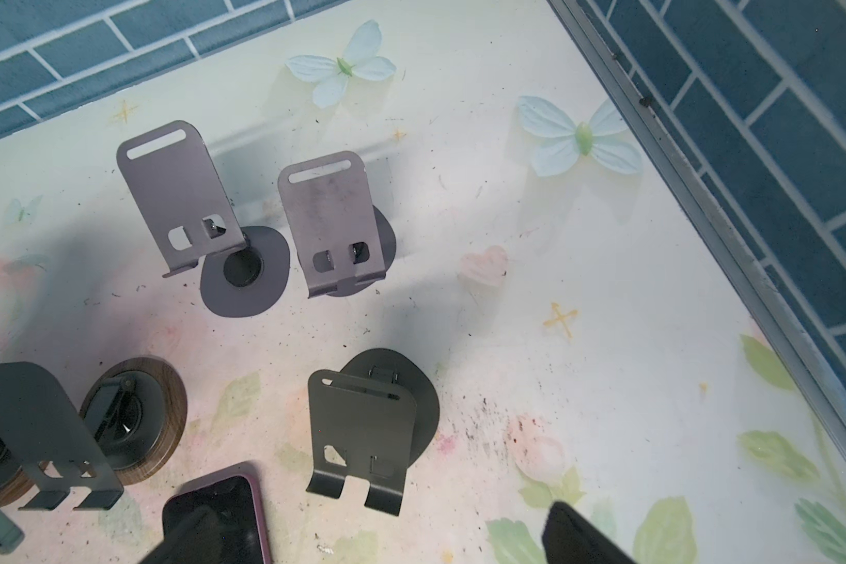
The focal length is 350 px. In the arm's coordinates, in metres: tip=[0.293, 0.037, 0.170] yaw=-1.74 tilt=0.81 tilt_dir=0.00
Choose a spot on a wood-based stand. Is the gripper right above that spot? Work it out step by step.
Wood-based stand: at (32, 429)
Going straight down, the gripper lands at: (408, 484)
Error right in the image ~ -0.234 m
Error up in the image ~ 0.030 m
Image right, in the arm's axes = (cos(yaw), sin(yaw)) = (cos(-1.74), sin(-1.74)) = (-0.168, -0.986)
Image up, in the arm's axes = (-sin(yaw), cos(yaw)) = (0.986, -0.168)
Move = error right * image right + error up * image up = -0.234 * (-0.168, -0.986) + 0.030 * (0.986, -0.168) = (0.069, 0.226) m
New position = tip + move = (0.293, 0.037) + (0.069, 0.226) = (0.362, 0.263) m
Distance to move = sqrt(0.069**2 + 0.226**2) = 0.236 m
Lined up (within 0.02 m)? 0.236 >= 0.02, so no
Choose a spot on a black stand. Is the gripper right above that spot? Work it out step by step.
Black stand: at (371, 429)
Going straight down, the gripper lands at: (408, 484)
Error right in the image ~ -0.018 m
Error up in the image ~ 0.028 m
Image right, in the arm's axes = (cos(yaw), sin(yaw)) = (cos(-1.74), sin(-1.74)) = (-0.168, -0.986)
Image up, in the arm's axes = (-sin(yaw), cos(yaw)) = (0.986, -0.168)
Move = error right * image right + error up * image up = -0.018 * (-0.168, -0.986) + 0.028 * (0.986, -0.168) = (0.031, 0.013) m
New position = tip + move = (0.293, 0.037) + (0.031, 0.013) = (0.324, 0.050) m
Distance to move = sqrt(0.031**2 + 0.013**2) = 0.034 m
Lined up (within 0.02 m)? 0.034 >= 0.02, so no
